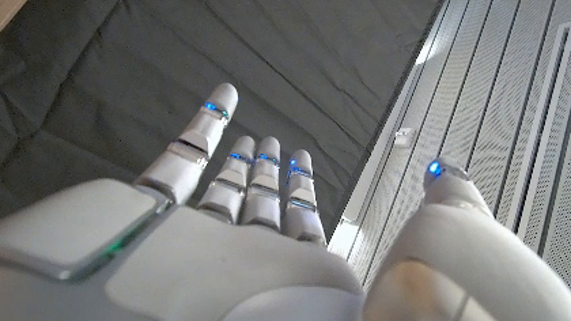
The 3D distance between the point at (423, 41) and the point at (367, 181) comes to 118 cm.
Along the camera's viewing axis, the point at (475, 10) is 201 cm out.
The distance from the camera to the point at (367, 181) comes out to 210 cm.
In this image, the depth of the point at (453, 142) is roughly 166 cm.
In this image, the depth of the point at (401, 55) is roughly 103 cm.
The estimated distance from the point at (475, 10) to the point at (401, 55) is 152 cm.
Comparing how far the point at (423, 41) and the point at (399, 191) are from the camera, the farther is the point at (399, 191).
